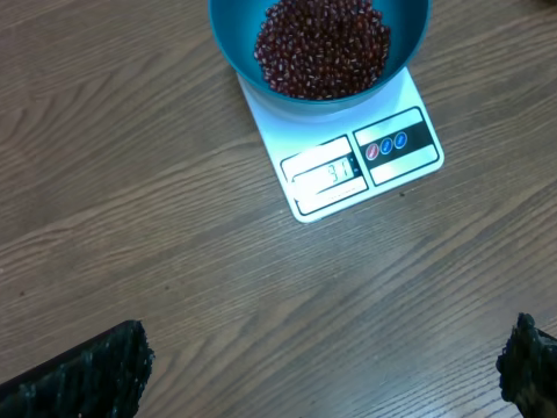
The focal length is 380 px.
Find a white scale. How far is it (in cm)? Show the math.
Pixel: (347, 155)
Endpoints: (269, 152), (418, 91)
Size in pixels = √((418 − 269)² + (152 − 91)²) = 161 px
Physical size ≈ 15.1 cm
Depth = focal length × physical size / size in pixels = 380 × 15.1 / 161 = 35.6 cm
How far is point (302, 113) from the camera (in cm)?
33.7
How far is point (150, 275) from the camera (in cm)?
35.5
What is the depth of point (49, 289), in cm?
35.3
